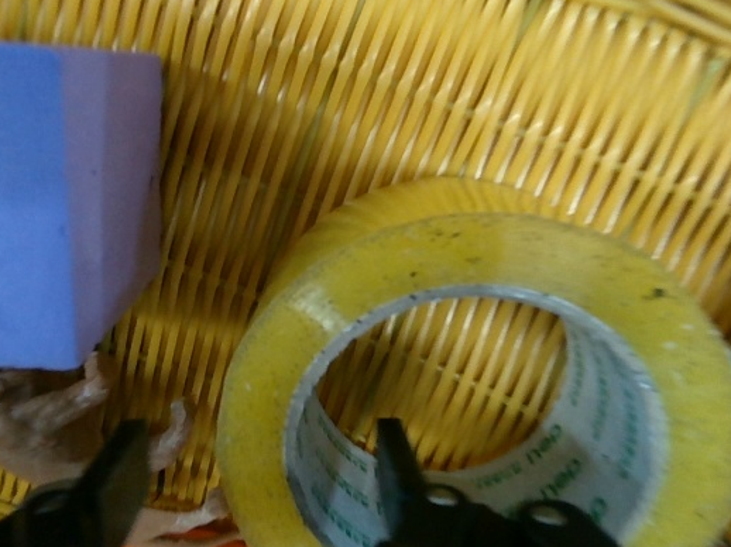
Which side of the gripper, from the camera's view, would a correct description put the tape located at (638, 441) on, left or right?
=> right
If this photo were cut into a left photo and a right photo, which one, left or right, would the yellow basket located at (541, 47) mostly fit into?
=> right
